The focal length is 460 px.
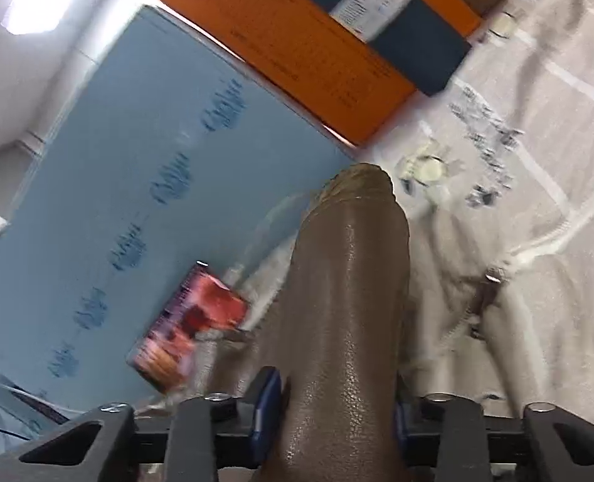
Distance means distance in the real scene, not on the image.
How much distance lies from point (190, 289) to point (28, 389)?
28.7 cm

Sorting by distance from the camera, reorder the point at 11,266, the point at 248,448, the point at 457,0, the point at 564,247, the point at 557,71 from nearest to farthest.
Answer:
the point at 248,448 < the point at 564,247 < the point at 557,71 < the point at 457,0 < the point at 11,266

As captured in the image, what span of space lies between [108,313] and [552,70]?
1.569 feet

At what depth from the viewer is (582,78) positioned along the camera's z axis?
186 mm

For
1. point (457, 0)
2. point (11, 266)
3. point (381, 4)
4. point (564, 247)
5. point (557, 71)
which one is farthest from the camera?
point (11, 266)

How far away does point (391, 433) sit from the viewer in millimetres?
90

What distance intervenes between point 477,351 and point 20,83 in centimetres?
423.9

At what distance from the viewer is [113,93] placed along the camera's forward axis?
1.410 feet

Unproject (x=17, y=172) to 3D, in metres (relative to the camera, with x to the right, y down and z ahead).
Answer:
(-2.550, -0.651, 3.708)

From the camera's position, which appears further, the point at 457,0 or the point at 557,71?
the point at 457,0

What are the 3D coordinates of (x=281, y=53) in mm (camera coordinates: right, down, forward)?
(-18, -191, 451)

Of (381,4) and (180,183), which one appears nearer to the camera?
(381,4)

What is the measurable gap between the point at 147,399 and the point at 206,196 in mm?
260

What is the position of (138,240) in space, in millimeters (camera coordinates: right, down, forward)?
(-165, -2, 472)

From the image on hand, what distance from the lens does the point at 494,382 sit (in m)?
0.123

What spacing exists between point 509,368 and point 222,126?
38.1 centimetres

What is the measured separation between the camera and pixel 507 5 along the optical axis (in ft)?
1.114

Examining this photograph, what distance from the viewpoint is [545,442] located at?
0.216 ft

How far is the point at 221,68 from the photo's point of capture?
431 millimetres

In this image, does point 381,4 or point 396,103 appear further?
point 396,103

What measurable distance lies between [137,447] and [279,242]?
397 millimetres

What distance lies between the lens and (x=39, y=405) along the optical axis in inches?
23.45

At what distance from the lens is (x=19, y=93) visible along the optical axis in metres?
3.435
